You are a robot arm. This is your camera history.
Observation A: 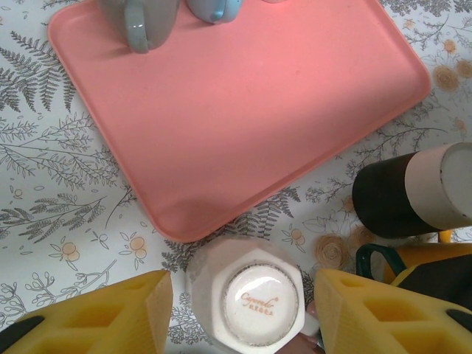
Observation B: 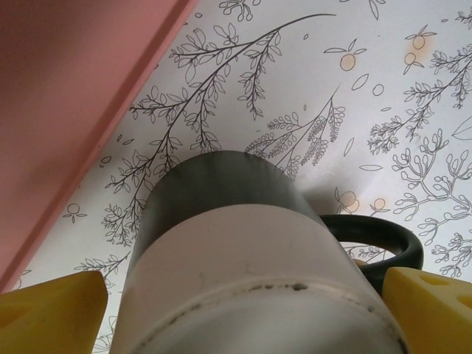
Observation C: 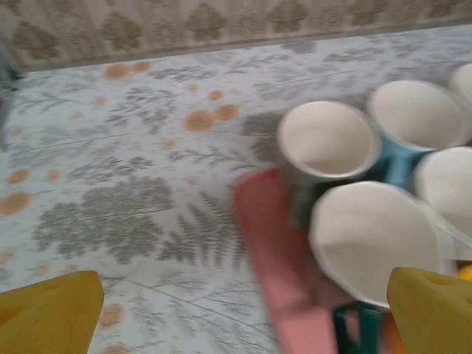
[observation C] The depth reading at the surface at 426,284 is 7.6 cm.
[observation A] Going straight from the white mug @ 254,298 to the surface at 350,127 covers 24.2 cm.
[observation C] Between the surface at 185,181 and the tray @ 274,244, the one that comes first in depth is the tray @ 274,244.
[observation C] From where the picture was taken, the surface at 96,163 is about 36.1 cm away.
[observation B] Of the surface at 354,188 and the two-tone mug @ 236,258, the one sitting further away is the surface at 354,188.
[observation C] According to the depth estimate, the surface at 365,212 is 20.8 cm from the camera.
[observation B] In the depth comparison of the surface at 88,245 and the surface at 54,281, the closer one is the surface at 54,281.
